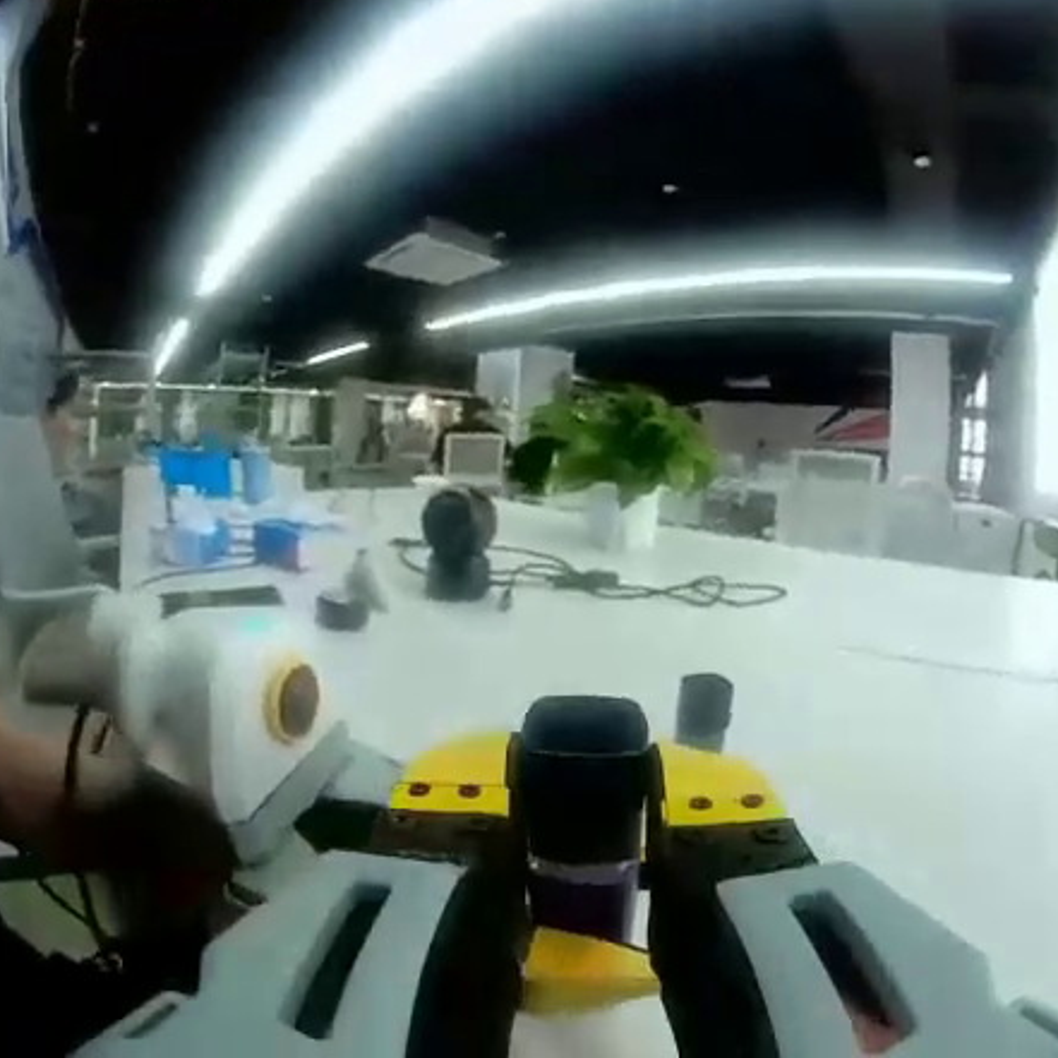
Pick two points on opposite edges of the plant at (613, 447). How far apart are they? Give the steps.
Real span ~ 27.6 cm
Edge pixels: (555, 460), (702, 428)
Span in the image = sqrt((702 - 555)**2 + (460 - 428)**2) = 150 px
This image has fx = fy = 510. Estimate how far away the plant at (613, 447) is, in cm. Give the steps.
Distance from the camera = focal length * real span / span in the image = 510 * 27.6 / 150 = 93.8 cm
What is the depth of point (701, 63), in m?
1.532
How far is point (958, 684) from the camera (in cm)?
37.4
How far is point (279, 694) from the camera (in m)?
0.128
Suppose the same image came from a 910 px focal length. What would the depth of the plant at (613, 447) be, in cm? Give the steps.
Distance from the camera = focal length * real span / span in the image = 910 * 27.6 / 150 = 167.4 cm
